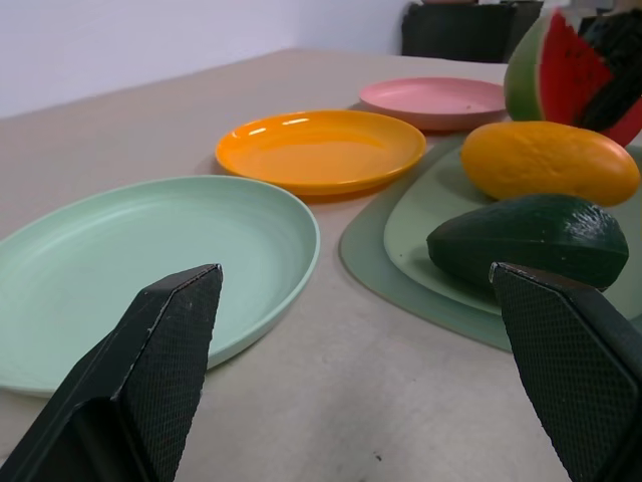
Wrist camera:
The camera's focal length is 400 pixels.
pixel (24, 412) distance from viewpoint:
16.5 centimeters
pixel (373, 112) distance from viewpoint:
43.0 centimeters
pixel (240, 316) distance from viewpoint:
20.2 centimeters
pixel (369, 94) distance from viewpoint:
50.9 centimeters
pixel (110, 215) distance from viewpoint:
28.2 centimeters
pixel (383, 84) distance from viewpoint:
53.9 centimeters
